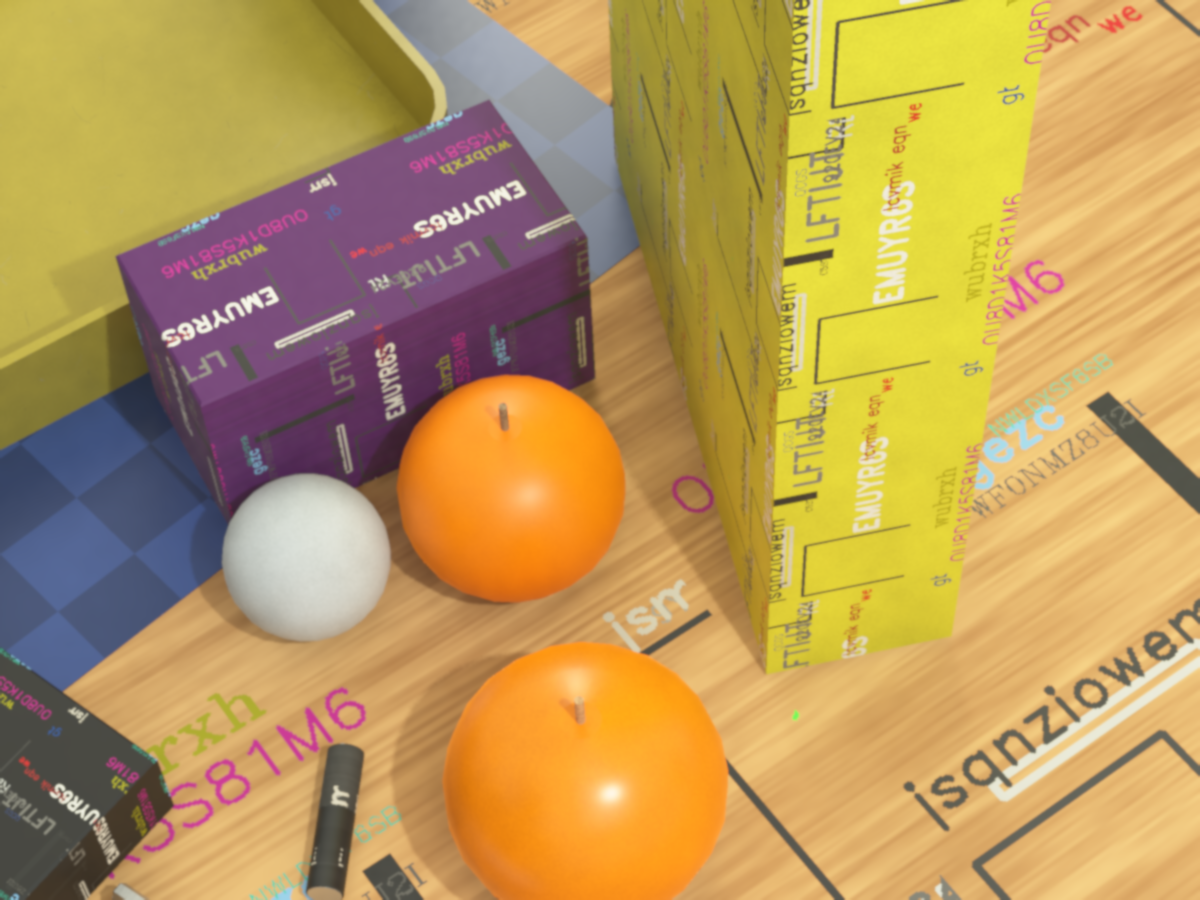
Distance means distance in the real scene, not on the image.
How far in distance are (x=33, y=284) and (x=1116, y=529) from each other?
35.0cm

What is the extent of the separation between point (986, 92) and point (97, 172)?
391mm

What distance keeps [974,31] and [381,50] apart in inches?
14.03

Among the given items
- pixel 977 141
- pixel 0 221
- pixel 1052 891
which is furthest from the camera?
pixel 0 221

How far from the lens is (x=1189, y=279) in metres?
0.806

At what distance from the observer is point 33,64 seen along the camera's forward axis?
2.862ft

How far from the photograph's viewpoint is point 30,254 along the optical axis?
2.701 ft

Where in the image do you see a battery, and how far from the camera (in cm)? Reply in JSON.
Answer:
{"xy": [335, 822], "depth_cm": 69.4}

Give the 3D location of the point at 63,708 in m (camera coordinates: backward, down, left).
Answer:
(-0.696, 0.071, 0.147)

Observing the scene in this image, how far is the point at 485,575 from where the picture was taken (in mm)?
710

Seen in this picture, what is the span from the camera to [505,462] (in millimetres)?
702

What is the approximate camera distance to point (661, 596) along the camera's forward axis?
0.745 meters

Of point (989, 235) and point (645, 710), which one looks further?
point (645, 710)

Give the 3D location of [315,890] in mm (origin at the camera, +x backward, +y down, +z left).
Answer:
(-685, 119, 77)

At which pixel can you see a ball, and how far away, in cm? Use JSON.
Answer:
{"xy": [306, 557], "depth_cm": 70.4}

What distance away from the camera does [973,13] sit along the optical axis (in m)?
0.522

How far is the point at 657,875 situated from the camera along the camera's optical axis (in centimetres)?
64.5

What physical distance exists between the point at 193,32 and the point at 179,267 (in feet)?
0.574

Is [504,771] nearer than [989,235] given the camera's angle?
No
